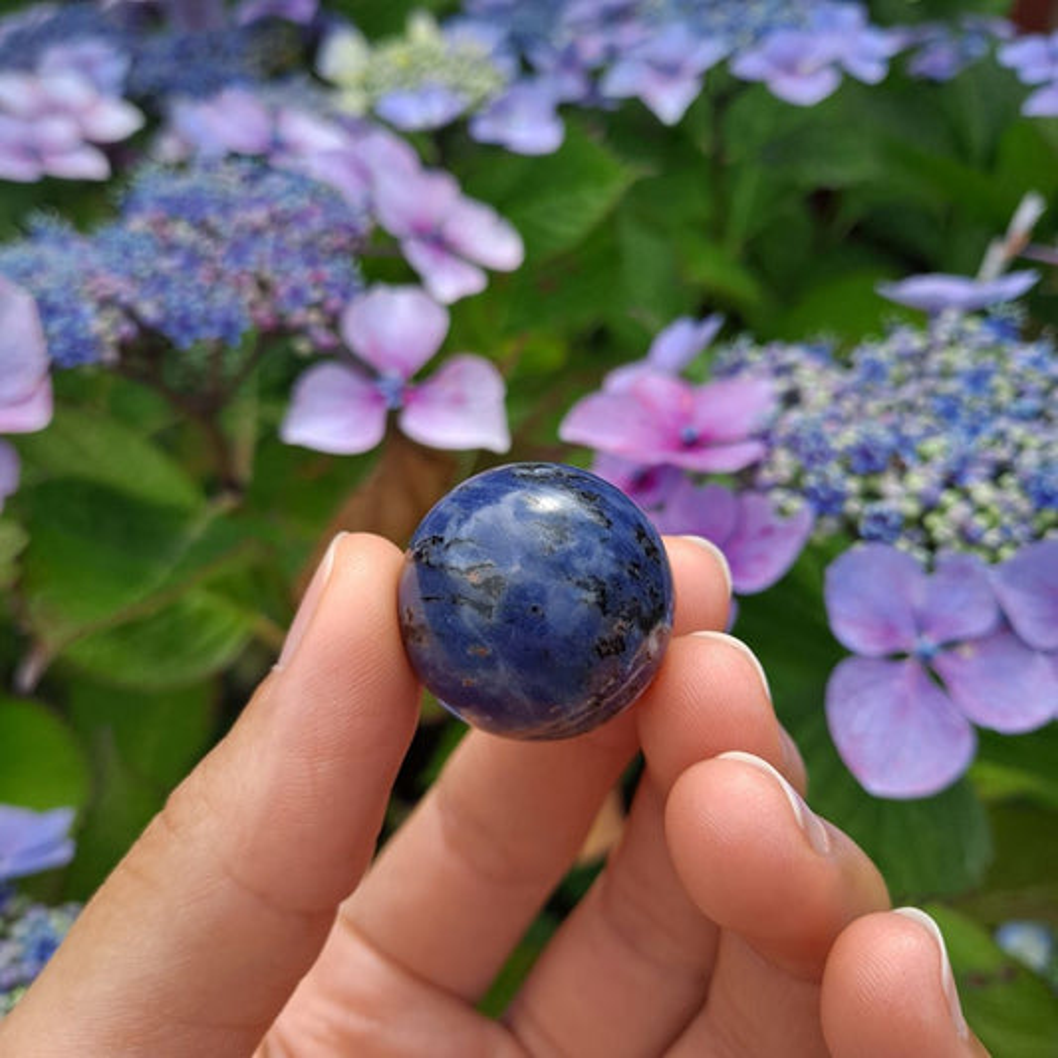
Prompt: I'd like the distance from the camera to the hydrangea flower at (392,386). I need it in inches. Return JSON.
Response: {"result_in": 12.7}

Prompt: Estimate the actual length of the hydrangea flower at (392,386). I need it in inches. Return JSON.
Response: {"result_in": 1.5}

